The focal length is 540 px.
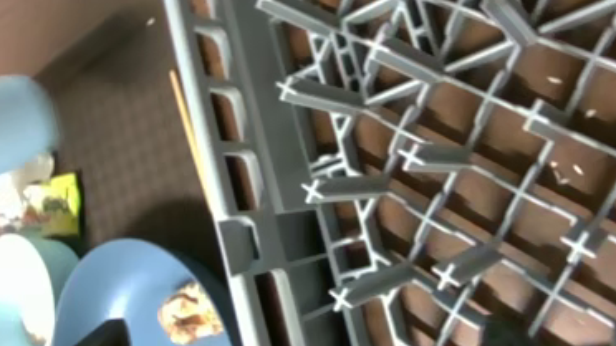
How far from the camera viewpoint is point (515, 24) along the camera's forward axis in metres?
0.25

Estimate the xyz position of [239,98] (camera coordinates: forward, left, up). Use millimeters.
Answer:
(320, 41, 44)

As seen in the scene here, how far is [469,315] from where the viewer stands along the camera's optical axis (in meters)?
0.29

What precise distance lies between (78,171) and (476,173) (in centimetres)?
36.6

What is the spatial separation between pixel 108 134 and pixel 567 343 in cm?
39.1

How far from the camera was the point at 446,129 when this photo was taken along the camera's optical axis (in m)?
0.32

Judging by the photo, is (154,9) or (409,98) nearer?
(409,98)

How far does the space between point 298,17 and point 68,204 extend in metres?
0.32

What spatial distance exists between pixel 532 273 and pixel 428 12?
0.514 feet

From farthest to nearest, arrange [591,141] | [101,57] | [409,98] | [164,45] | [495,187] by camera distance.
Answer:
[101,57]
[164,45]
[409,98]
[495,187]
[591,141]

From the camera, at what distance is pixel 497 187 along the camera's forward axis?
0.30 metres

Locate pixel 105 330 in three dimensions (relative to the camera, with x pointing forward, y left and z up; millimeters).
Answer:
(83, 31, -24)

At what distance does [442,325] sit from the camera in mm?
321

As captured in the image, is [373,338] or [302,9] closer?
[302,9]

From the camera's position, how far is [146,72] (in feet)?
1.49

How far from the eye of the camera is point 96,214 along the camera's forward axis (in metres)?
0.49

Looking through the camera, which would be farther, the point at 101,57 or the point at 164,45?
the point at 101,57

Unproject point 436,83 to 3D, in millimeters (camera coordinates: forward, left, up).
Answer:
(317, -76, 53)

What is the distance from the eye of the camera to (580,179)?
0.28m

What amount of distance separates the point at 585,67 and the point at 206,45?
0.22 metres

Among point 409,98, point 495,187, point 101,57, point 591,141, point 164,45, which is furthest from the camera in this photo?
point 101,57

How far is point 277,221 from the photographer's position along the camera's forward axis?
0.32 metres

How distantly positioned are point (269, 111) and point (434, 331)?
0.17 metres
